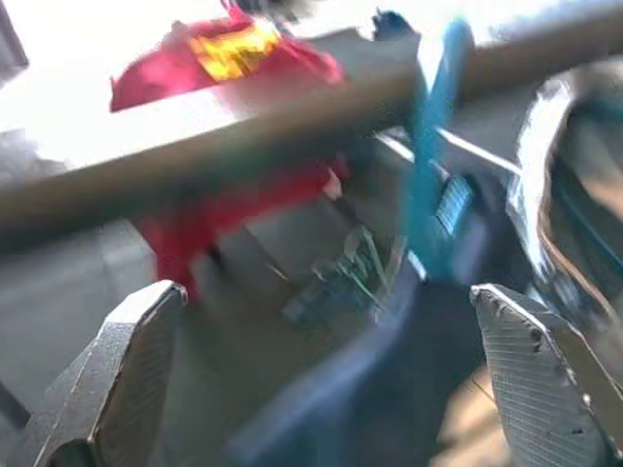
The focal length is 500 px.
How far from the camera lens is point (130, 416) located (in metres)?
0.076

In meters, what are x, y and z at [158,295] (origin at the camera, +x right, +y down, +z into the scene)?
(-0.031, 0.012, 0.098)

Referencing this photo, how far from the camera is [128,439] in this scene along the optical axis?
2.96 inches

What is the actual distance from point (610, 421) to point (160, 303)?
2.96 inches

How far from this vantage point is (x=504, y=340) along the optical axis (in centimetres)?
9.6

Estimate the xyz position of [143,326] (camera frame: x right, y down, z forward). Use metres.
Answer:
(-0.028, 0.016, 0.083)

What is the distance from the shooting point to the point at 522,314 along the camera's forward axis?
0.298 ft

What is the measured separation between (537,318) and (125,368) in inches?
2.72

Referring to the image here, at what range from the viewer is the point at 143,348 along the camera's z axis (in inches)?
3.22

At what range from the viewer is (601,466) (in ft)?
0.219

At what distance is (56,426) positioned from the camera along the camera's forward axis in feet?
0.220

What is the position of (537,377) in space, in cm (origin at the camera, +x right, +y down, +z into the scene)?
(3.8, 2.4, 8.3)

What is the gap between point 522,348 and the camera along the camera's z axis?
0.291 feet

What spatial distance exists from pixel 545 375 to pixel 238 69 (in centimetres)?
132.8

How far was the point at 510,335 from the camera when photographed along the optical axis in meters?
0.093
